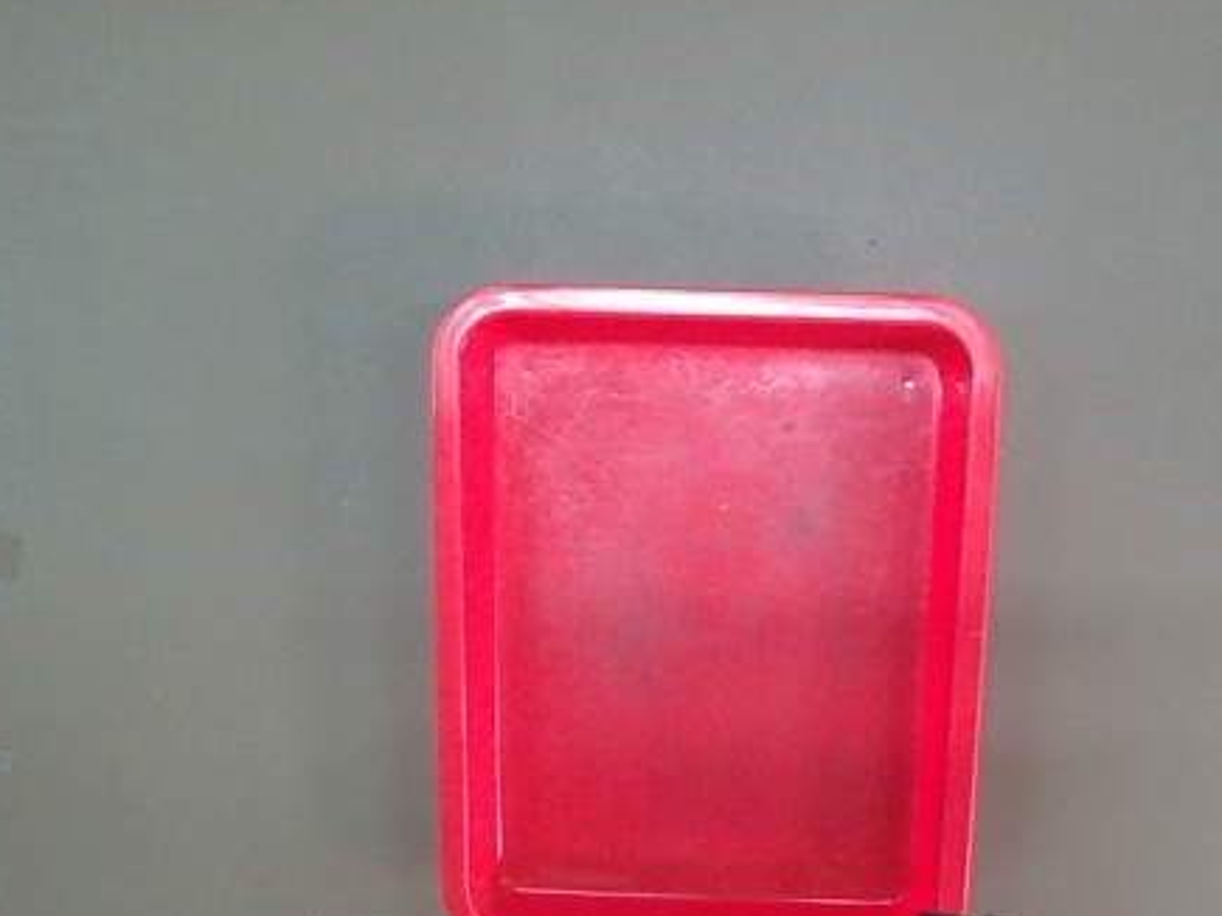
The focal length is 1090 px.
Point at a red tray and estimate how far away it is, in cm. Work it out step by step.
Position in the image: (714, 498)
Edge pixels: (436, 621), (980, 634)
Apparent size = sqrt((980 - 436)**2 + (634 - 621)**2) = 544 px
Actual size ~ 26.3 cm
Depth = focal length * actual size / apparent size = 1090 * 26.3 / 544 = 52.7 cm
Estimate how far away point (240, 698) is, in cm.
56.5
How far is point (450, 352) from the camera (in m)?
0.51
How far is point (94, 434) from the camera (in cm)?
54.4
